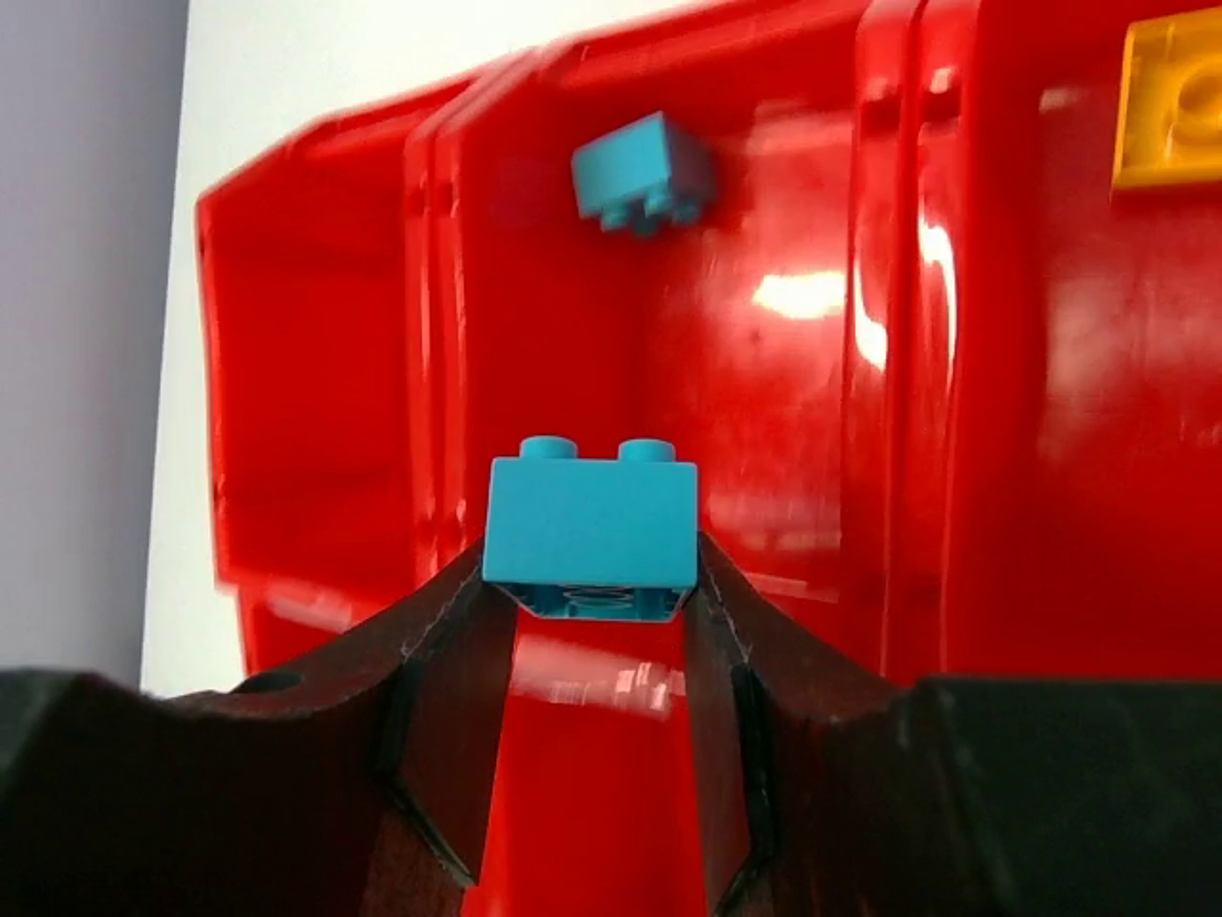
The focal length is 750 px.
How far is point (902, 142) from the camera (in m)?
0.136
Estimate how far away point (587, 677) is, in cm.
17.6
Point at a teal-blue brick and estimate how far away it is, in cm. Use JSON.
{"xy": [589, 522], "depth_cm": 11.3}
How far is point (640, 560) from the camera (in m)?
0.111
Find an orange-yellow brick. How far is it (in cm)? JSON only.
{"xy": [1169, 104], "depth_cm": 15.4}
